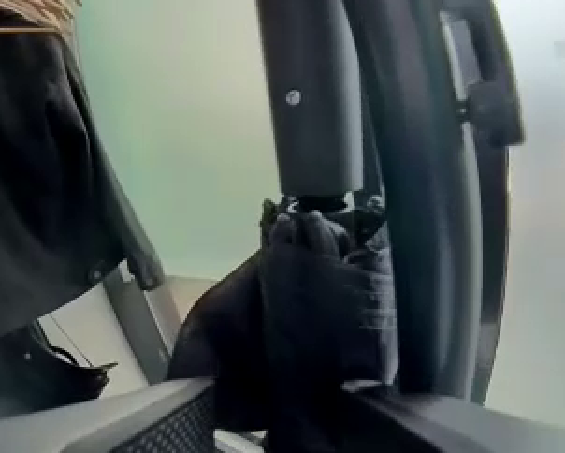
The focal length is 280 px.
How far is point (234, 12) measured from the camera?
400mm

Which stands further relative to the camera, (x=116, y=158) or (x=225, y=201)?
(x=116, y=158)

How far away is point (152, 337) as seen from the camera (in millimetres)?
955

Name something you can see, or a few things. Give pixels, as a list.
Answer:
- black folded umbrella (315, 309)
- dark coat stand pole (418, 87)

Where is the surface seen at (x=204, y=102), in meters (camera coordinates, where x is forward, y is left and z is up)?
(0.492, 0.144, 0.233)

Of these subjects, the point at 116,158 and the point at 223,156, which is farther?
the point at 116,158

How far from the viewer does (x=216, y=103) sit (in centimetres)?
48.2

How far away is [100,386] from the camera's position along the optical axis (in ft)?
2.22

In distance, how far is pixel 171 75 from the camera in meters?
0.51

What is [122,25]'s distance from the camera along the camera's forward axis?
499mm

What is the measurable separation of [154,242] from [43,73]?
0.48 metres

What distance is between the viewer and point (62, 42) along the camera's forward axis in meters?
0.48

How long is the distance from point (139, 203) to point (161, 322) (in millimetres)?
543

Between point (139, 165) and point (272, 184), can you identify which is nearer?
point (272, 184)

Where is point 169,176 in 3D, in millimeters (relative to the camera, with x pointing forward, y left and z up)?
(608, 256, 113)

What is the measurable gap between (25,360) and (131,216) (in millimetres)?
507

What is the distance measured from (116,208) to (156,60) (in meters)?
0.32

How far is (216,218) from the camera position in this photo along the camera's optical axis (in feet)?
1.92
